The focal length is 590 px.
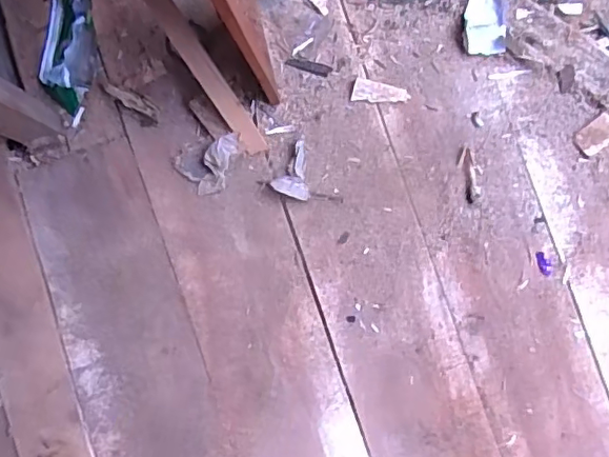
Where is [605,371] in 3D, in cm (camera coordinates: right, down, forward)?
(43.3, 20.5, 83.8)

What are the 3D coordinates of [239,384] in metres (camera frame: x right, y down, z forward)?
(-0.090, 0.216, 0.828)

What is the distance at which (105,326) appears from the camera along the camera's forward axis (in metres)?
0.83

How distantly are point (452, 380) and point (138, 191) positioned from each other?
1.703 feet

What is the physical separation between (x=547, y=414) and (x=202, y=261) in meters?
0.54

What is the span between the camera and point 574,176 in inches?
33.70

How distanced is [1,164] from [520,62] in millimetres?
757

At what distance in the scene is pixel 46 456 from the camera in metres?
0.81

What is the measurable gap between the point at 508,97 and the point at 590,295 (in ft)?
1.03

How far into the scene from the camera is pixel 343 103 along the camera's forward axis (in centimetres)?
86.6

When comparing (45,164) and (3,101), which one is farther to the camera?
(45,164)

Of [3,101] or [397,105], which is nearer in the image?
[3,101]

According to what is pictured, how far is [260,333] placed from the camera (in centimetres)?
83.4

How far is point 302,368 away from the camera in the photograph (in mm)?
832

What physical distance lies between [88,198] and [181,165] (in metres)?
0.14

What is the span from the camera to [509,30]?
857mm

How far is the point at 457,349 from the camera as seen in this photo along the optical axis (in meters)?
0.83

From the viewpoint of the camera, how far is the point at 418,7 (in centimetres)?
87.3

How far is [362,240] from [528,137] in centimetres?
29.0

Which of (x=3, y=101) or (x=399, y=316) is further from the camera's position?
(x=399, y=316)

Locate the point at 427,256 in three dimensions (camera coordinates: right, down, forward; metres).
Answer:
(0.177, 0.040, 0.847)
